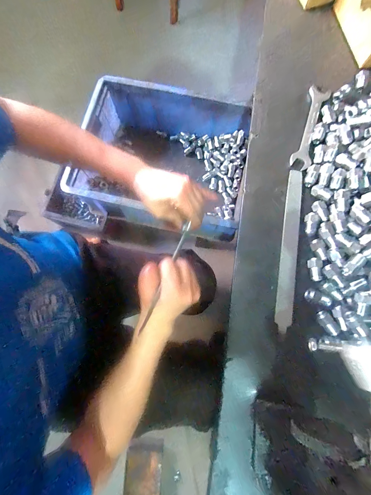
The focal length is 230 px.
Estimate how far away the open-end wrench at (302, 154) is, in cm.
39.9
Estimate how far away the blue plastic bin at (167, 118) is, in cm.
56.2
